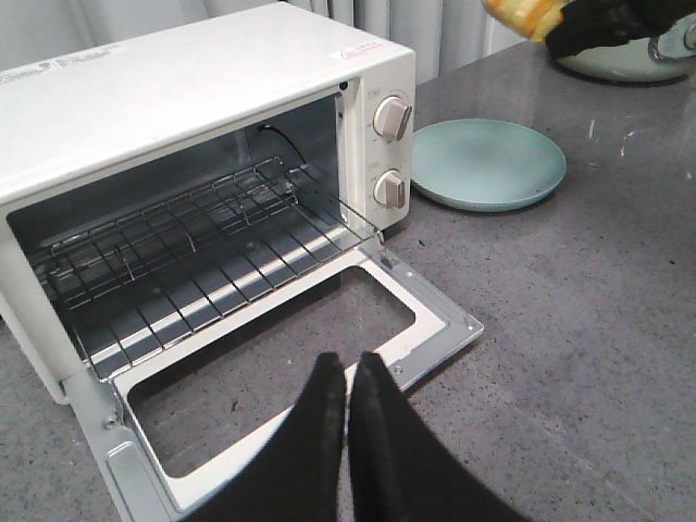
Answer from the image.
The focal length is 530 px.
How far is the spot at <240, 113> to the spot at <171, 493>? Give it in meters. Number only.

0.252

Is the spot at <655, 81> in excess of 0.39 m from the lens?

Yes.

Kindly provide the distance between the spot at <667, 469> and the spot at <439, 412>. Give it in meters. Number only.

0.159

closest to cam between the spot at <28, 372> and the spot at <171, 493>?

spot at <171, 493>

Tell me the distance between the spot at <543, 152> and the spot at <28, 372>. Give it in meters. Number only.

0.607

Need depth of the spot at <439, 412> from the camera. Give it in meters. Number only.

0.417

